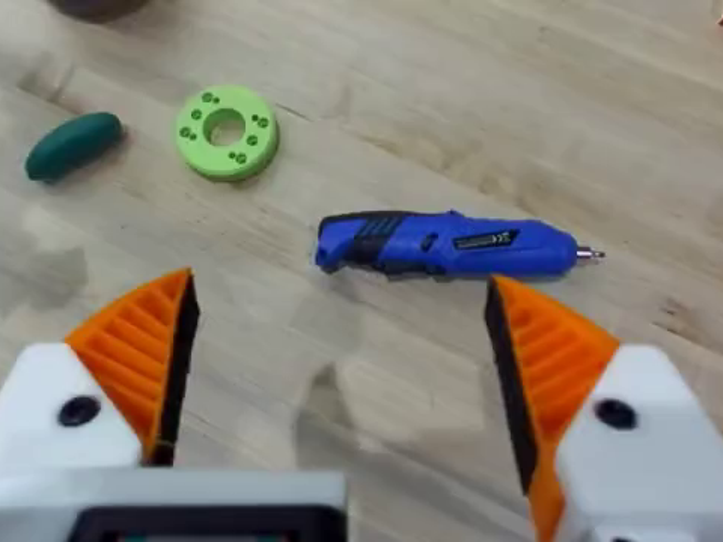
(1) Compute the depth of the vegetable at [74, 146] in camera coordinates. (Unit: cm) No need to be exact. Format: JSON
Solution: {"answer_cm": 47}
(2) Please report the distance between the lens and the disc at [229, 134]. (Unit: cm) No need to be exact. Format: JSON
Solution: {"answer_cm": 49}
(3) Estimate depth: the screwdriver at [452, 246]. (Unit: cm) No need to be exact. Format: JSON
Solution: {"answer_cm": 43}
(4) The spot at pixel [264, 115] is how far from the camera (cm)? No need to be exact. Format: JSON
Solution: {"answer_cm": 48}
